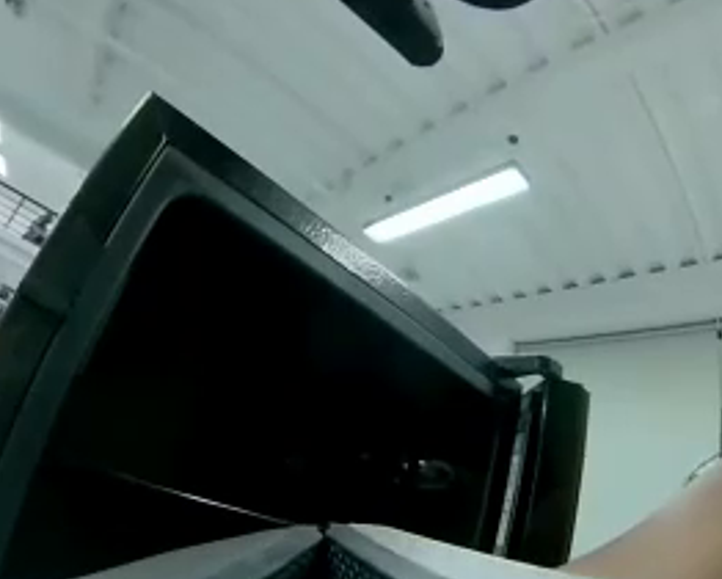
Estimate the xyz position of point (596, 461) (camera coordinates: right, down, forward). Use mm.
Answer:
(1875, 1329, 2919)

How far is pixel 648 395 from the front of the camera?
9.302 ft

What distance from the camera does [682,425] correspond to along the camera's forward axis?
101.49 inches

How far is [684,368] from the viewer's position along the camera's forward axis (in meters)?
2.71

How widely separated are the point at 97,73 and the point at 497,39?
2.52 meters

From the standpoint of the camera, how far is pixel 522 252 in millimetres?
3200

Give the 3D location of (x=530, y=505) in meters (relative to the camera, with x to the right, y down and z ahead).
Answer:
(0.146, 0.181, 0.316)

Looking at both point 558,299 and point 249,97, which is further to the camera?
point 558,299

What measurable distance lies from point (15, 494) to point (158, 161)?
0.498 ft

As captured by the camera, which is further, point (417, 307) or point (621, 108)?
point (621, 108)

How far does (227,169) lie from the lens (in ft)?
0.65

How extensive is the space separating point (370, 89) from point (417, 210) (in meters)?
0.76

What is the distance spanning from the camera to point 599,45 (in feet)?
5.35

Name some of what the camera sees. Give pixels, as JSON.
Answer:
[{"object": "fridge", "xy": [191, 403]}]

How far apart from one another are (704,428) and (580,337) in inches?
48.32

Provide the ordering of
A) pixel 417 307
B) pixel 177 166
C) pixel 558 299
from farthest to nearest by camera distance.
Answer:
pixel 558 299 > pixel 417 307 > pixel 177 166

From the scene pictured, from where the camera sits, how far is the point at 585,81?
5.685ft

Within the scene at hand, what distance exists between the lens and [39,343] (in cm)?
12.9
